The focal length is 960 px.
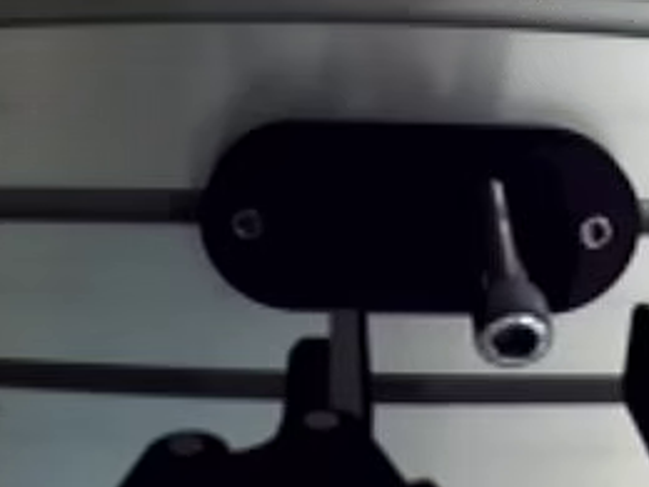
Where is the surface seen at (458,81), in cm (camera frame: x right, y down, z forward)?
(3.1, -3.8, 21.9)

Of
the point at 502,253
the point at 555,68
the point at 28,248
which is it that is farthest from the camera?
the point at 28,248

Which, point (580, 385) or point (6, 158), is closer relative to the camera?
point (6, 158)

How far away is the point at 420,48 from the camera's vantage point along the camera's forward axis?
0.22 meters

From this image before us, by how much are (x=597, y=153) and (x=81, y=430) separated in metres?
0.16

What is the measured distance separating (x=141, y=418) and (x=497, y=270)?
4.59 inches

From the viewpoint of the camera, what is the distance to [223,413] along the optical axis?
25.6 centimetres

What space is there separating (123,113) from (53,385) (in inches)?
3.24

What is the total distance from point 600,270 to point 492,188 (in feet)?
0.11

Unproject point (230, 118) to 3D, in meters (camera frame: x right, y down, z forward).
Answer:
(-0.022, -0.029, 0.224)

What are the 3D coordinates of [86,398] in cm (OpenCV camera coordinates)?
(-6.5, 4.2, 25.6)

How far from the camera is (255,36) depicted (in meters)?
0.22

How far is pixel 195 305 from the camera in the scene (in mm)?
243

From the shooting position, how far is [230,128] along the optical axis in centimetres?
22.5

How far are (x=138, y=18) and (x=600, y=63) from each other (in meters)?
0.11

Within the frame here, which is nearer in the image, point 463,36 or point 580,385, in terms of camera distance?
point 463,36

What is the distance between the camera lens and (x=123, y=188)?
0.760 ft

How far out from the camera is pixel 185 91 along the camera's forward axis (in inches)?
8.73

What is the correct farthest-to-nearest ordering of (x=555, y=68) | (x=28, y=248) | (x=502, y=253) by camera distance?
(x=28, y=248) > (x=555, y=68) > (x=502, y=253)

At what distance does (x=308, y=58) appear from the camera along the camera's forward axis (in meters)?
0.22

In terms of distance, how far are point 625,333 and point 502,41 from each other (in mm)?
84

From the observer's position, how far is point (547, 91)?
21.9cm

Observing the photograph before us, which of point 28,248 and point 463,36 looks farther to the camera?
point 28,248
